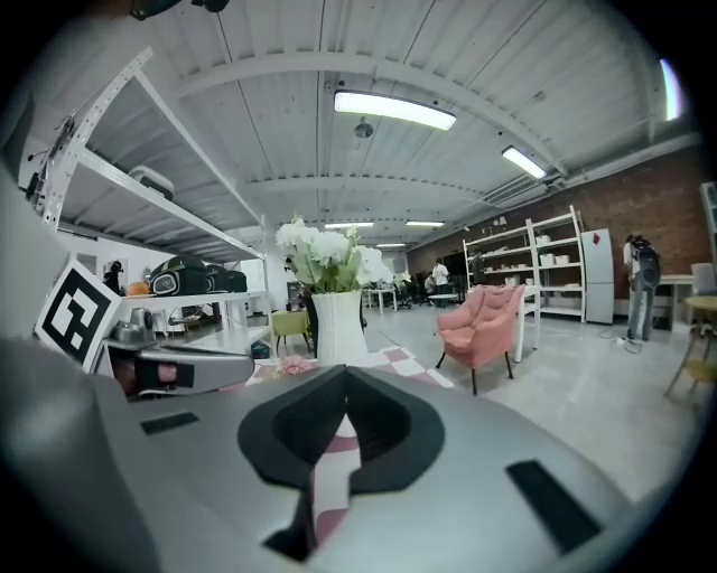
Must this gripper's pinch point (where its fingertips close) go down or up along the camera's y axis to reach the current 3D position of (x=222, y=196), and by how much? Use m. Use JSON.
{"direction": "up", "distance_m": 0.795}

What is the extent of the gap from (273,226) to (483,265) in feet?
19.00

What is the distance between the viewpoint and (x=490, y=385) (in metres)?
1.15

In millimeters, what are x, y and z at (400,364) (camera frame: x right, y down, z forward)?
(150, 231, 459)

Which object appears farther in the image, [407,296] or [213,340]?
[407,296]

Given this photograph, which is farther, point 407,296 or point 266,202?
point 407,296

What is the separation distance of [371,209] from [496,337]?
3.86m

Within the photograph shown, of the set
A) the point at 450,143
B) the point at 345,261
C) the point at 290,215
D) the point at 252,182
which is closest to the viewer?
the point at 345,261

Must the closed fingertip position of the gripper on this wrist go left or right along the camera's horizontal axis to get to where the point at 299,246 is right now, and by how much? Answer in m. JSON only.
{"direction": "left", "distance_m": 0.062}

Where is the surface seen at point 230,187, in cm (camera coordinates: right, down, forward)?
(-92.6, -76.7, 104.8)

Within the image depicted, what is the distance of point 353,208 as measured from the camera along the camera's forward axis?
3906 mm

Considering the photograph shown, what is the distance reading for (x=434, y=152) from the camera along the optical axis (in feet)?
6.62

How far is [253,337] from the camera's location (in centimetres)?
137.7

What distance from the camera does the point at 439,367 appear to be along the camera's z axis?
1.69m

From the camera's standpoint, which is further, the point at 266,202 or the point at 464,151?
the point at 266,202

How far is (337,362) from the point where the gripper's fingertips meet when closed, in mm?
129

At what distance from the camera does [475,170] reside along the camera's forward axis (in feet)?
7.64

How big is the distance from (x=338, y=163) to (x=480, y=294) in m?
2.62

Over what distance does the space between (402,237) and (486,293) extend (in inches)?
164.88

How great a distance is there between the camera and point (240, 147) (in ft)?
5.12

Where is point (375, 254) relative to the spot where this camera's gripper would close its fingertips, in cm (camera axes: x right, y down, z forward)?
(4.3, -9.5, 11.9)

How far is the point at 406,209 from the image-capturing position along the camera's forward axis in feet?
13.59

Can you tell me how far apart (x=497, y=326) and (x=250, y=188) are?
366.6 centimetres

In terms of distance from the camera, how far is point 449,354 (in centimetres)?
146.5

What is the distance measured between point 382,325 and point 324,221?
10.436 feet

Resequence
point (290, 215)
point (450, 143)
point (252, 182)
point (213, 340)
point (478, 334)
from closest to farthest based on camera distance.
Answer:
1. point (478, 334)
2. point (213, 340)
3. point (450, 143)
4. point (252, 182)
5. point (290, 215)

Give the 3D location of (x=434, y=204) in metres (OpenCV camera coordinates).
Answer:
(2.161, -2.080, 3.801)
